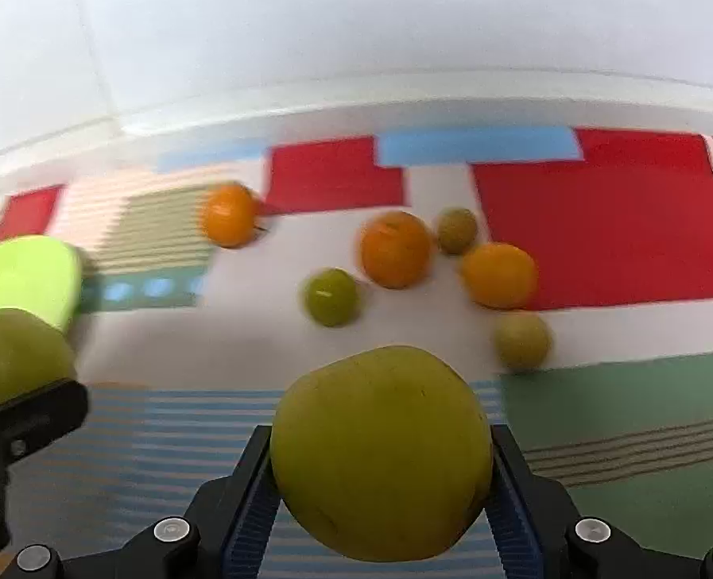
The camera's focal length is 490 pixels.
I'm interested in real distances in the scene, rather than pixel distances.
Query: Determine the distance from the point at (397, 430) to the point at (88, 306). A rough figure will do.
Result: 27 cm
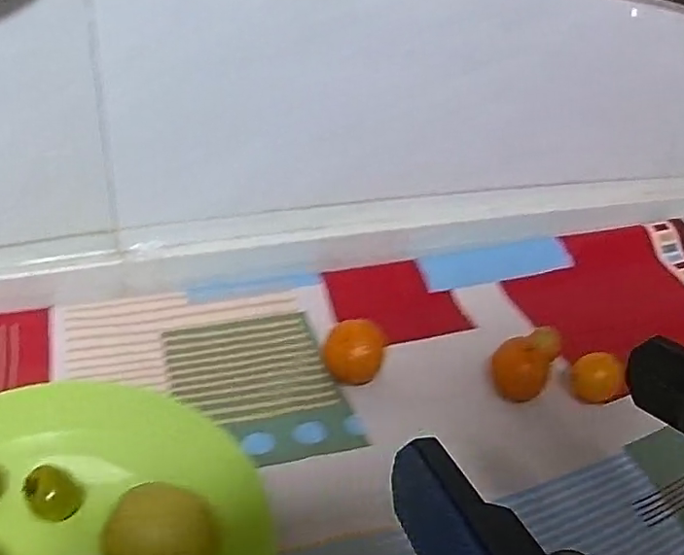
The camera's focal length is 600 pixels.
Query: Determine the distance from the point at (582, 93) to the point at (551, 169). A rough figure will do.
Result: 8 cm
